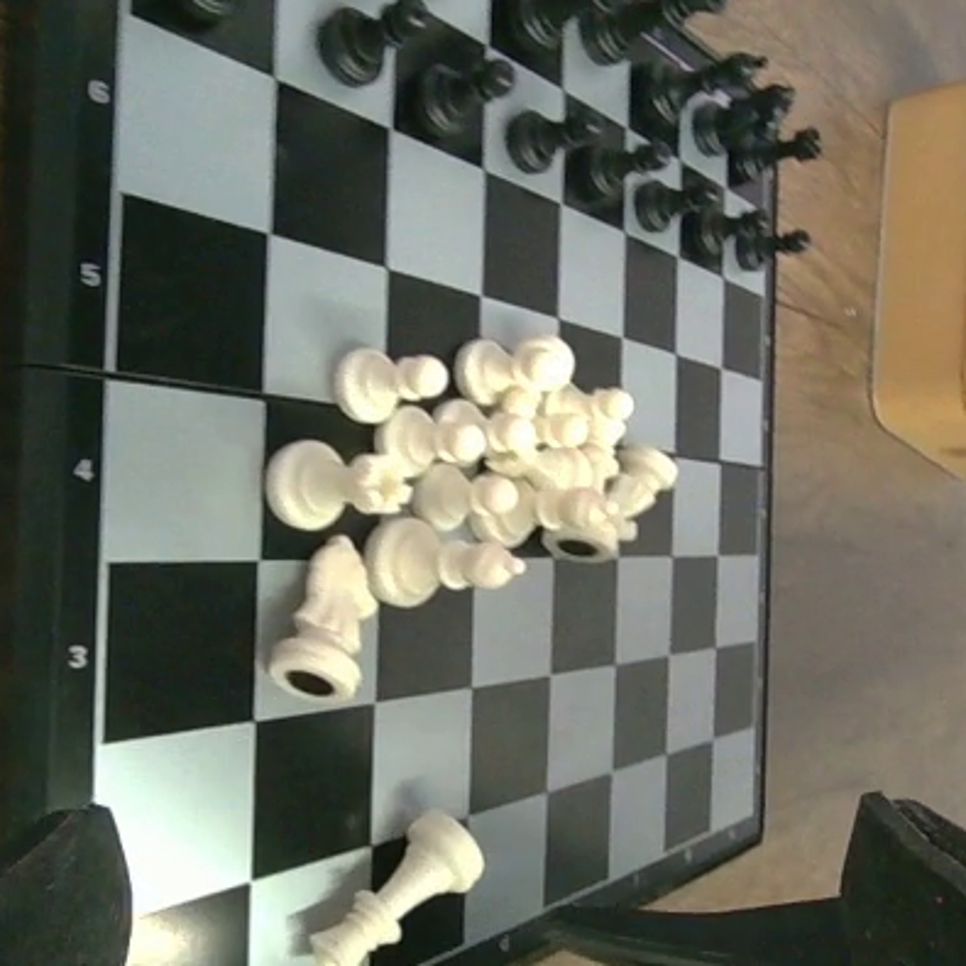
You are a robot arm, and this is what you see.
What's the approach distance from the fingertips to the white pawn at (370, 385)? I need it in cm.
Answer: about 12.0 centimetres
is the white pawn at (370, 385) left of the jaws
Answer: yes
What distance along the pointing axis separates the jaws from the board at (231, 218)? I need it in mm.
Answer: about 118 millimetres
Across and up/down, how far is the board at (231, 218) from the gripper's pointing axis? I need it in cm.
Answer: left 4.9 centimetres and up 4.5 centimetres
